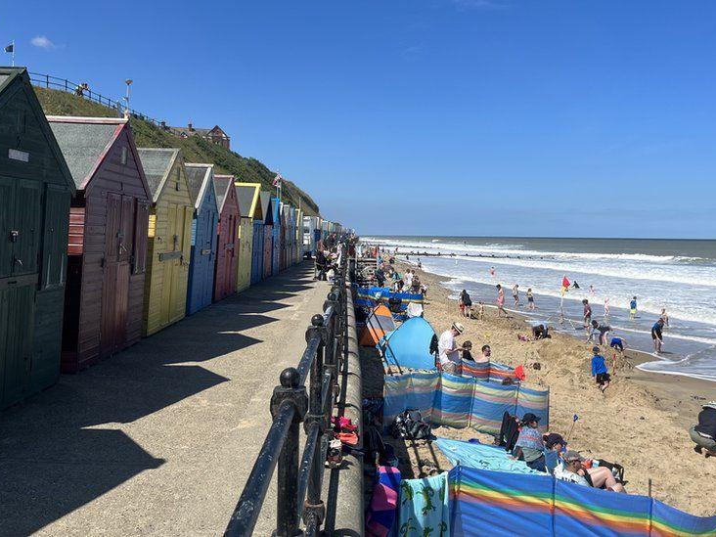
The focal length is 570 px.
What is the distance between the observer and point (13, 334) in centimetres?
699

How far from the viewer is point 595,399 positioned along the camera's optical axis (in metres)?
15.0

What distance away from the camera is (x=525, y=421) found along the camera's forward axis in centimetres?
1000

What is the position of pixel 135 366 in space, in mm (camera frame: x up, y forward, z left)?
(-1651, 9654, 3754)

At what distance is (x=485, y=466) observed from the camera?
886 cm

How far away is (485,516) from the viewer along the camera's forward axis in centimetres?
646

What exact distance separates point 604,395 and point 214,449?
12.4m

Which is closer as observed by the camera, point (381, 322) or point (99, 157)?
point (99, 157)

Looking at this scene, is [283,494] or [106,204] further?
[106,204]

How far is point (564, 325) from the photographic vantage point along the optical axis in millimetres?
28588

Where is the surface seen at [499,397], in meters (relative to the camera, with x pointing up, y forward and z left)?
(-2.54, 11.24, -2.78)

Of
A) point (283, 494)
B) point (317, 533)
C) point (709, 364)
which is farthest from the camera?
point (709, 364)

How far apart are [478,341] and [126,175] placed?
603 inches

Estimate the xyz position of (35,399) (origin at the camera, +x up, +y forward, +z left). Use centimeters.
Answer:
(-173, 755, 425)

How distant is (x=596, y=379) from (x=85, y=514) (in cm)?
1472

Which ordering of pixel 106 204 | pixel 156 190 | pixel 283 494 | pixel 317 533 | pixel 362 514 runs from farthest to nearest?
pixel 156 190 → pixel 106 204 → pixel 362 514 → pixel 317 533 → pixel 283 494

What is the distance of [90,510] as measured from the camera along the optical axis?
15.7 feet

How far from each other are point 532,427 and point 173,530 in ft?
22.7

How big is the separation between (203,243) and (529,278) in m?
48.0

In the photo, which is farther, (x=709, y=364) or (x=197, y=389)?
(x=709, y=364)

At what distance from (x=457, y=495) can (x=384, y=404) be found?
168 inches

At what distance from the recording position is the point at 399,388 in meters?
10.8

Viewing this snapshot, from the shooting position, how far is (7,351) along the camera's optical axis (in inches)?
271
